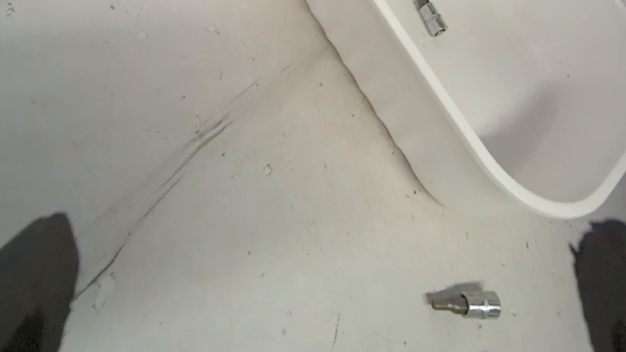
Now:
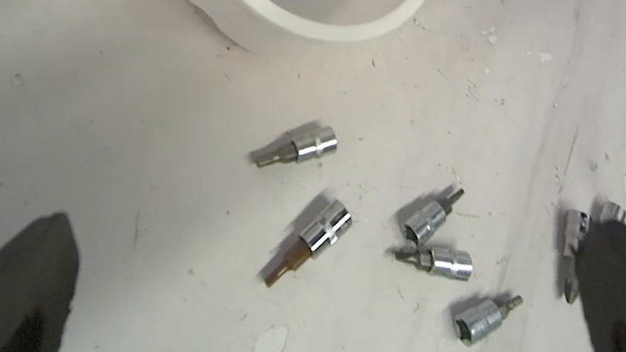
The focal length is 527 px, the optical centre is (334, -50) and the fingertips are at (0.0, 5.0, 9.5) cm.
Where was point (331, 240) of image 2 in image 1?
out of view
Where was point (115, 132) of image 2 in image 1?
[329, 237]
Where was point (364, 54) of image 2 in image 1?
[520, 234]
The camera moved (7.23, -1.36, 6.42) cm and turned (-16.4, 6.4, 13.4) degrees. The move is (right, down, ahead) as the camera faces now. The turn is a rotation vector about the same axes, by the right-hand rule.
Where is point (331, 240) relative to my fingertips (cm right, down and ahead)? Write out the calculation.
Match in image 1: out of view, so can't triangulate
Estimated depth ≈ 20.6 cm
Right of the camera ≈ -0.1 cm
Down from the camera ≈ 10.6 cm
From the fingertips = (right, down, depth) - fingertips = (-0.1, 10.6, 20.6) - (0.0, 5.0, 9.5) = (-0.1, 5.6, 11.1) cm
Would closing now pinch that exact spot? no
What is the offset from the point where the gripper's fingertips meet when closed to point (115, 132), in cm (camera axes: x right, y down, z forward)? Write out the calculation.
Match in image 1: (329, 237)
Lens distortion: small
Without the rotation = (329, 237) rotated by (16.4, -6.4, -13.4) degrees = (317, 66)
Shift in x = 317 - 115 = 202 px
Pixels from centre = 317 - 334 = -17 px
Depth = (focal length · move right - pixels from centre · move ahead) / shift = (527 · 7.23 - (-17) · 6.42) / 202 = (3810.21 - (-109.14)) / 202 = 3919.35 / 202 = 19.4 cm
Right of the camera ≈ -8.0 cm
Down from the camera ≈ 6.3 cm
From the fingertips = (right, down, depth) - fingertips = (-8.0, 6.3, 19.4) - (0.0, 5.0, 9.5) = (-8.0, 1.3, 9.9) cm
Would closing now pinch that exact spot? no
